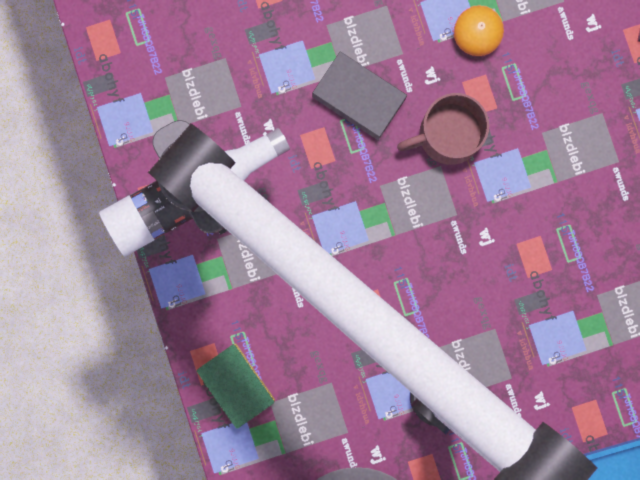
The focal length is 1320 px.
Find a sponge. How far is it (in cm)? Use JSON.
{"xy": [236, 385], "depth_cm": 172.8}
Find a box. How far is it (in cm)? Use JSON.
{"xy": [359, 95], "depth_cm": 175.2}
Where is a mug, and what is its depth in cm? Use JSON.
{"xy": [451, 129], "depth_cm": 178.2}
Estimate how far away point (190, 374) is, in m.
1.767
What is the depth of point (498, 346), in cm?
176.9
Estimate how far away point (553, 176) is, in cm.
178.2
